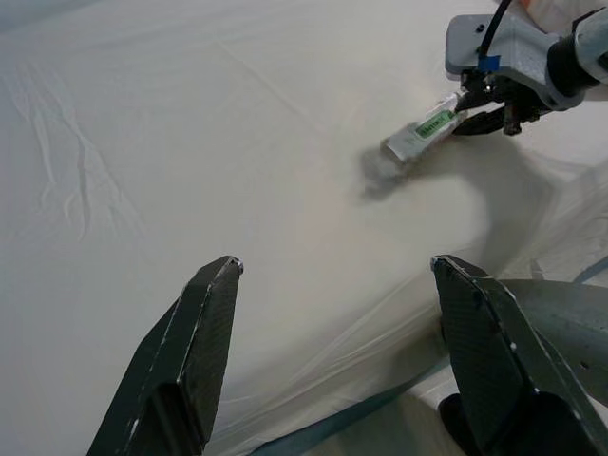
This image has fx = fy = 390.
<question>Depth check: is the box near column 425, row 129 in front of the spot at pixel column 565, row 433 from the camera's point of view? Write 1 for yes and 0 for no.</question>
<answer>0</answer>
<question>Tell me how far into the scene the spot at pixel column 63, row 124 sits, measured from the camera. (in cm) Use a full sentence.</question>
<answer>Along the camera's viewing axis, the spot at pixel column 63, row 124 is 50.7 cm out.</answer>
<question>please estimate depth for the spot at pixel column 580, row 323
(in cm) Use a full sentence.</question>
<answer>The range from the camera to the spot at pixel column 580, row 323 is 27.1 cm.</answer>
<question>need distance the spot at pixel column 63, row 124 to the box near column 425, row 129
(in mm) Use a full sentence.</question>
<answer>A string stretched from the spot at pixel column 63, row 124 to the box near column 425, row 129 would measure 461 mm.</answer>
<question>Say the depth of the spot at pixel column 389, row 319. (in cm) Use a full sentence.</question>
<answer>From the viewpoint of this photo, the spot at pixel column 389, row 319 is 34.1 cm away.</answer>
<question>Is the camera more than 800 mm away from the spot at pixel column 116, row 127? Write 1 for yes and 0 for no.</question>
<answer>0</answer>
